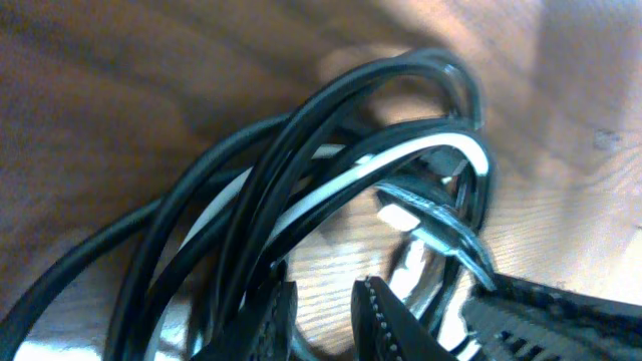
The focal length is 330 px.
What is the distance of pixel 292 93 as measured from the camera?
84 millimetres

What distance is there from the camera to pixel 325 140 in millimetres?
84

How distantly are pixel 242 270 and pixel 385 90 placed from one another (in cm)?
6.8

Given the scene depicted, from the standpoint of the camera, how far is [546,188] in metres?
0.229

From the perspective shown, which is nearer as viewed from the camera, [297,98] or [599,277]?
[297,98]

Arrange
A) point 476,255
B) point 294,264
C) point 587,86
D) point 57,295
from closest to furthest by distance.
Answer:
point 57,295
point 294,264
point 476,255
point 587,86

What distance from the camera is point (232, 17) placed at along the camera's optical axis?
6.9 cm

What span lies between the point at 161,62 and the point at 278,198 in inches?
1.47

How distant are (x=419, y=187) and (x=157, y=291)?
0.083 m

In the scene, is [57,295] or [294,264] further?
[294,264]

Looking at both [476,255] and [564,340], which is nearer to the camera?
[564,340]

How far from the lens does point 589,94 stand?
8.46 inches

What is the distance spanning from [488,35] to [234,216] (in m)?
0.117

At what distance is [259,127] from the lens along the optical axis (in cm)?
7.7

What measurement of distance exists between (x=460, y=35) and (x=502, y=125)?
6.2 centimetres

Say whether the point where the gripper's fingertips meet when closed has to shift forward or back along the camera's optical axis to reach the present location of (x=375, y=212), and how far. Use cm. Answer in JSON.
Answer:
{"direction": "forward", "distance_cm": 2.5}

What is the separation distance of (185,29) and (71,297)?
6.2cm

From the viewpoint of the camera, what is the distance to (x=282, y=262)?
0.091 meters

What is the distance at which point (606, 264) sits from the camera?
0.550 meters

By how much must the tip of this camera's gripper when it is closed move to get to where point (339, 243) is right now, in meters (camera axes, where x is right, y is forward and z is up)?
(0.007, 0.020, 0.012)

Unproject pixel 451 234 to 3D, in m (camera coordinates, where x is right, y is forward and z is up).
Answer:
(0.048, 0.121, -0.020)

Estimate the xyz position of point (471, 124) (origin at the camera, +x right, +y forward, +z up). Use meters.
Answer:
(0.062, 0.135, 0.023)

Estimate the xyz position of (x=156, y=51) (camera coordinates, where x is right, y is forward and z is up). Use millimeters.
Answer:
(-32, 63, 25)

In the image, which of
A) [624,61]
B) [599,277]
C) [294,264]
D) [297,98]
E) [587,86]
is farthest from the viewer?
[599,277]

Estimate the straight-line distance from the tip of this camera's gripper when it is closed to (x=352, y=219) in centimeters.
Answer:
3.0

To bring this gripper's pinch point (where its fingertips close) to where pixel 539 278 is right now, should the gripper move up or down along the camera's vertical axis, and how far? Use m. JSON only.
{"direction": "down", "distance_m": 0.059}

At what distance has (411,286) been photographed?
0.486 feet
